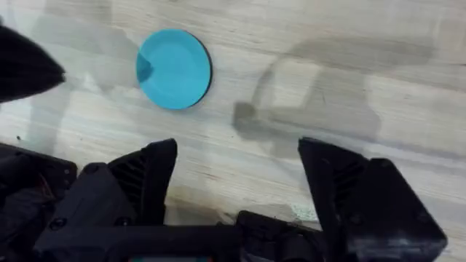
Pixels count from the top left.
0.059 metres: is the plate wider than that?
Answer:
Yes
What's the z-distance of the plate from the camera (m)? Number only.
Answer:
0.391
